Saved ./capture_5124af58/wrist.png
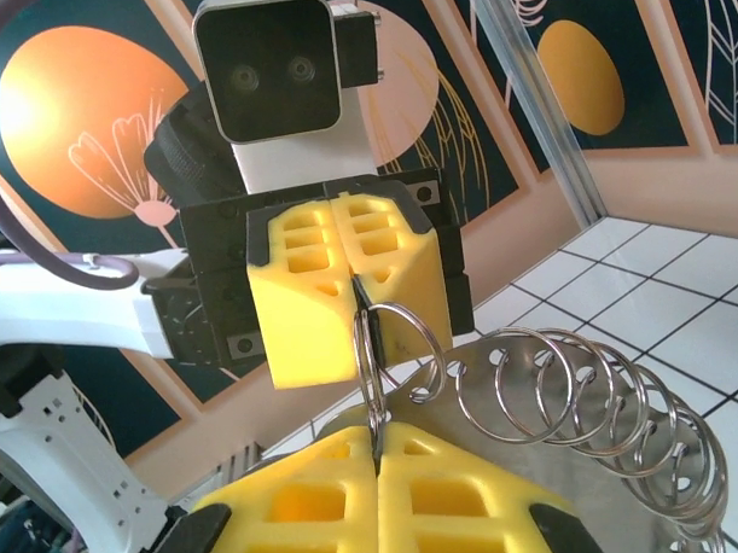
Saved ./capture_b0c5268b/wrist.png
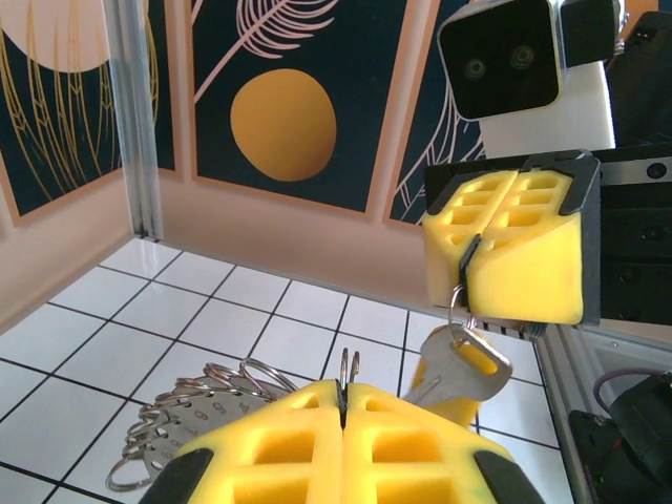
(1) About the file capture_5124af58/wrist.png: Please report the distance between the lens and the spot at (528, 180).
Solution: 82.7 cm
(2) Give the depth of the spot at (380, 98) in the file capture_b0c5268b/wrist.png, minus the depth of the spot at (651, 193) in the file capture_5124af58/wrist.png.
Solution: -9.3 cm
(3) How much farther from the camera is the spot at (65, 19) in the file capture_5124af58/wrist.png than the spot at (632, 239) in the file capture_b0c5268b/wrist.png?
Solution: 47.8 cm
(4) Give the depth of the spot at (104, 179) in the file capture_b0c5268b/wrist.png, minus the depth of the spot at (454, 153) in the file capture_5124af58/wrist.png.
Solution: -10.8 cm
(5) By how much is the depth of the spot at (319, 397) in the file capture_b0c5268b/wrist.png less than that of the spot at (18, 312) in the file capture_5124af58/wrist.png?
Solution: 23.2 cm
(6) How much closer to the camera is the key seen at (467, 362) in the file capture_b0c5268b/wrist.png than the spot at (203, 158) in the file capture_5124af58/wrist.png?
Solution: 11.0 cm
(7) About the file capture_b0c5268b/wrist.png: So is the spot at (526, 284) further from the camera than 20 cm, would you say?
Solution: No
